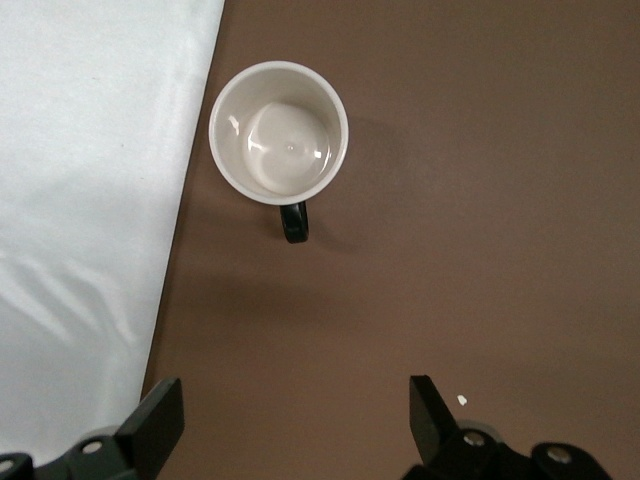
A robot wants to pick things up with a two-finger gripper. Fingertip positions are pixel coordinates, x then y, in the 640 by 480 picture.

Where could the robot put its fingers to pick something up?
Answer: [[309, 135], [371, 139]]

